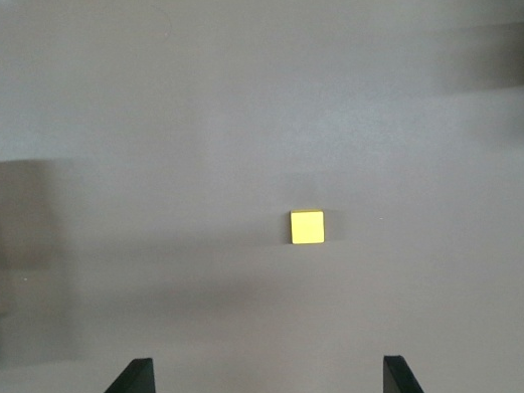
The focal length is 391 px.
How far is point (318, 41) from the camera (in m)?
0.63
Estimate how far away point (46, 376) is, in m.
0.70
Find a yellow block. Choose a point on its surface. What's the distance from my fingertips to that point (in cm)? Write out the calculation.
Where the fingertips would meet: at (269, 364), depth ≈ 16.4 cm
Yellow block: at (307, 226), depth ≈ 62.2 cm
Ahead = object depth - fingertip depth = 62.2 - 16.4 = 45.8 cm
Right of the fingertips ≈ 3.0 cm
Down from the fingertips ≈ -5.3 cm
Straight-line distance = sqrt(ahead^2 + right^2 + down^2) = sqrt(45.8^2 + 3.0^2 + (-5.3)^2) = 46.2 cm
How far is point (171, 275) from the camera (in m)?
0.68
